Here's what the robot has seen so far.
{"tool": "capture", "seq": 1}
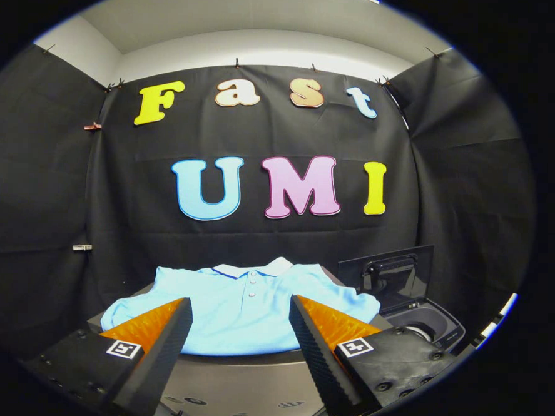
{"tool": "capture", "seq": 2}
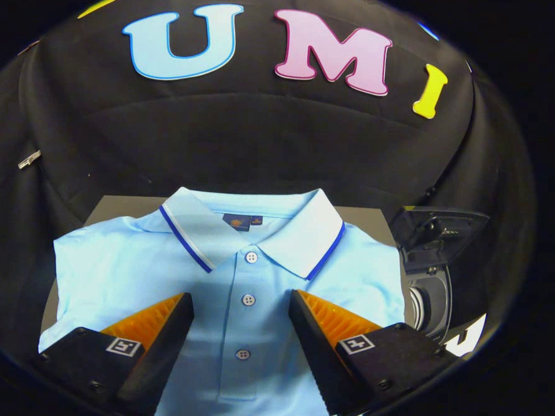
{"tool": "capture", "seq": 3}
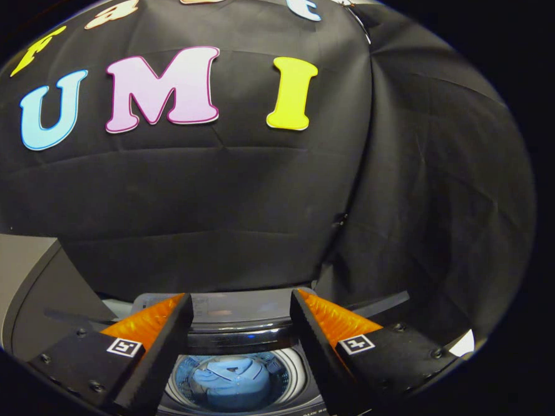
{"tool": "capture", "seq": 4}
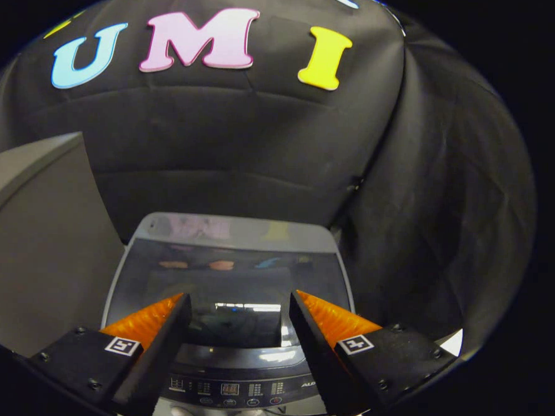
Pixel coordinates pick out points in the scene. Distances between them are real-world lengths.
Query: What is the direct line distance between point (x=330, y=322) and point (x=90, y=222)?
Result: 325 millimetres.
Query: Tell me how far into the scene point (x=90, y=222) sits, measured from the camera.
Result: 205 millimetres.
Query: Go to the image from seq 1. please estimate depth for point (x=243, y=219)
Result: 875 millimetres.
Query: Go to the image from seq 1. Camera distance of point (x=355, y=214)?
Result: 958 millimetres.
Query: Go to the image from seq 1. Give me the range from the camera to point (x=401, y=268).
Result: 495 millimetres.
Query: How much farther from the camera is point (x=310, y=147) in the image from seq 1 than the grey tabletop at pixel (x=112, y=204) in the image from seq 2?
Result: 726 millimetres.
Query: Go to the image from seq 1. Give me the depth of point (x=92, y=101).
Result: 609 millimetres.
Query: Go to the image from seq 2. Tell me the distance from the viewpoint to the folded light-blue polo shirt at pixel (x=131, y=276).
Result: 134 millimetres.
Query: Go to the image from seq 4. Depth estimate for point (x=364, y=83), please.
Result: 559 millimetres.
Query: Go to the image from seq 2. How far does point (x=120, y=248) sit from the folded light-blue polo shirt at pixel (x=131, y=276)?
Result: 38 millimetres.
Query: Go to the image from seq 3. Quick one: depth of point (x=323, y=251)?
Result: 961 millimetres.
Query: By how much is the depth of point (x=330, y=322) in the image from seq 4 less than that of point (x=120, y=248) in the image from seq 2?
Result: 50 millimetres.
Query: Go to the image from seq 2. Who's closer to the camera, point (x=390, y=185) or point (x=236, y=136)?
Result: Point (x=236, y=136).
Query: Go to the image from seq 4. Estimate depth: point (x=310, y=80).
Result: 540 millimetres.
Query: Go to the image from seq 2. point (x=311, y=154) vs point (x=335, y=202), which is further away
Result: Point (x=335, y=202).
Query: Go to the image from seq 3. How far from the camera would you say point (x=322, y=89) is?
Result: 587 millimetres.
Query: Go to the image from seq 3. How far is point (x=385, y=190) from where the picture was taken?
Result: 687 millimetres.
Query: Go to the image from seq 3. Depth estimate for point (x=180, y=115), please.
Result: 494 millimetres.
